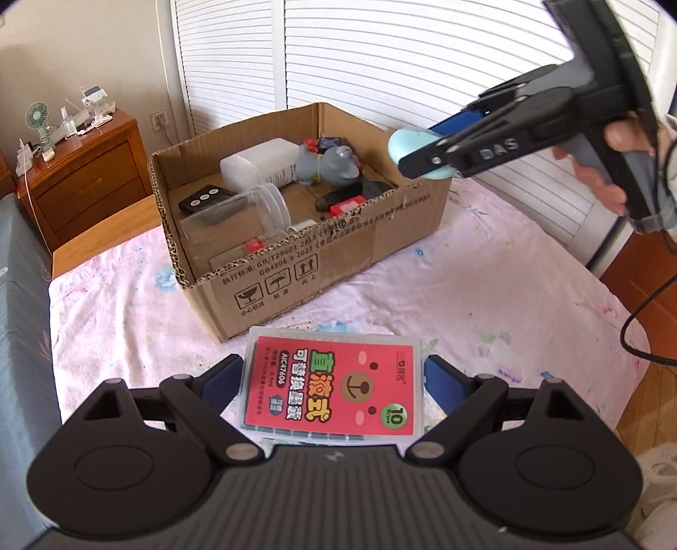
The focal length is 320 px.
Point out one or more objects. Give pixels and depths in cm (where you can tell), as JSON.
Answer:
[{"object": "blue case", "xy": [408, 142]}, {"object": "cardboard box", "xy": [339, 258], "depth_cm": 25.5}, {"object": "black cable", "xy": [626, 344]}, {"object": "pink floral sheet", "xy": [487, 305], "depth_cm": 27.1}, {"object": "red label", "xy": [334, 387], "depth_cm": 13.6}]

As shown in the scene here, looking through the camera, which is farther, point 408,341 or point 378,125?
point 378,125

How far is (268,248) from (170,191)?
246 mm

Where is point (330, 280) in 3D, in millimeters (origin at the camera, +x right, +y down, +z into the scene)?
(-4, -3, 268)

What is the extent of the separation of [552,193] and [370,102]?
0.401 meters

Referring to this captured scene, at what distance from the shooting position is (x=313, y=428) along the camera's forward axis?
12.7 cm

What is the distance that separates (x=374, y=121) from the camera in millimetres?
605

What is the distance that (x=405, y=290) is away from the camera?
28.0 cm

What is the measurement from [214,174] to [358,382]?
35.2 cm

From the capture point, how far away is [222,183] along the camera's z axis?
0.368 metres

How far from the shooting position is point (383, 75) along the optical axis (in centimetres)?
51.7

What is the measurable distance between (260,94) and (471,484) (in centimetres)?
101.5

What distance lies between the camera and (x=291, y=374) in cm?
13.9

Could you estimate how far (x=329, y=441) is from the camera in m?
0.126

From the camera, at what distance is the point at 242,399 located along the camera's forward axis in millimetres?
133

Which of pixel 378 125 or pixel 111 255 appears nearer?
pixel 111 255

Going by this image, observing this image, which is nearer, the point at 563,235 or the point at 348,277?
the point at 348,277

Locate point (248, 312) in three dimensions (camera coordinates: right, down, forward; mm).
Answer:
(-65, 22, 231)
